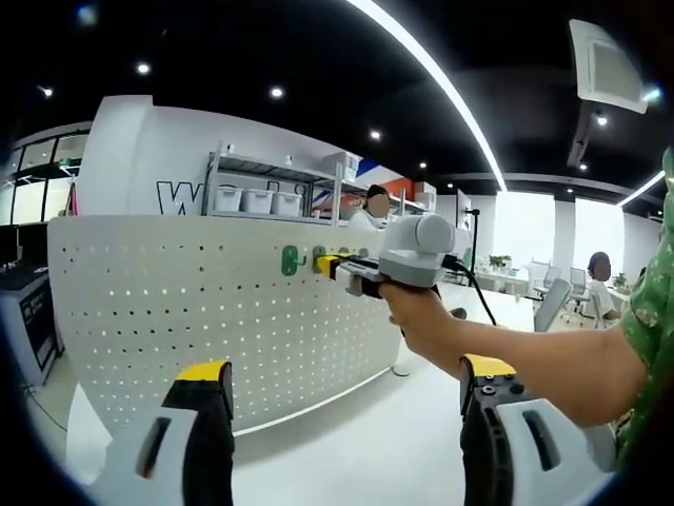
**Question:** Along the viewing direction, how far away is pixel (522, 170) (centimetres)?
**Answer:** 339.9

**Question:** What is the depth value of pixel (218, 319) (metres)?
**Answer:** 0.254

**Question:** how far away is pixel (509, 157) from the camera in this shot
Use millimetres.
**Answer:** 3137

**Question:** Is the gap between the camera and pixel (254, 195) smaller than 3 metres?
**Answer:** yes

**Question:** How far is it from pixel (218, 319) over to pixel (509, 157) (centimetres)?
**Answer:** 494.9

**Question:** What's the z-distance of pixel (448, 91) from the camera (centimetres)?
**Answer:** 146.6

